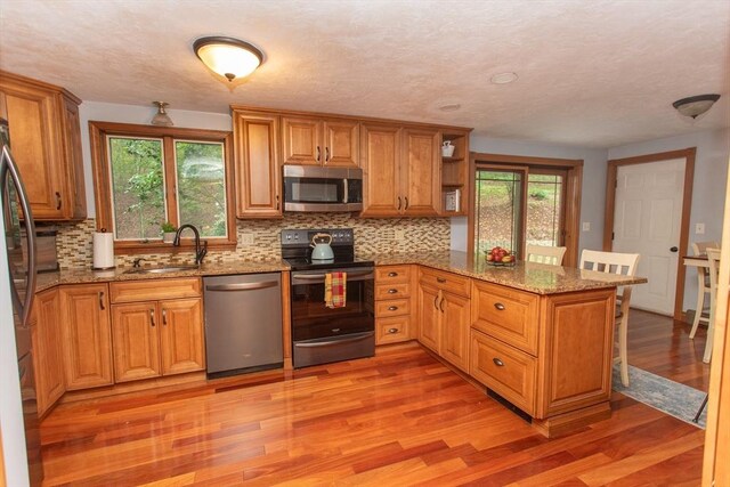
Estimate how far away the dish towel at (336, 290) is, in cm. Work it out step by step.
Opposite edges: (335, 271), (335, 308)
Physical size ≈ 31.9 cm
Size in the image = 308 - 271 = 37 px
Focal length ≈ 350 px
Distance = focal length · physical size / size in the image = 350 · 31.9 / 37 = 301.8 cm
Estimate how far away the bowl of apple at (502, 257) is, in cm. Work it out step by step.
Opposite edges: (485, 257), (515, 257)
Physical size ≈ 23.0 cm
Size in the image = 515 - 485 = 30 px
Distance = focal length · physical size / size in the image = 350 · 23.0 / 30 = 268.3 cm
